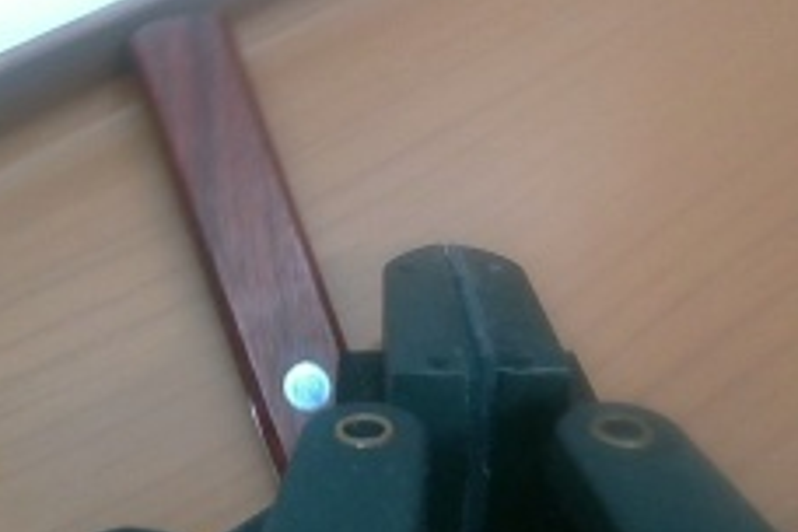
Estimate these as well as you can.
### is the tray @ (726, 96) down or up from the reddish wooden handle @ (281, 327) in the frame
up

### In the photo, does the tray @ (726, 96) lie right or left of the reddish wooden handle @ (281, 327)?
right

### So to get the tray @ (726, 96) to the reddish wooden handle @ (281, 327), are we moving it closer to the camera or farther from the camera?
closer

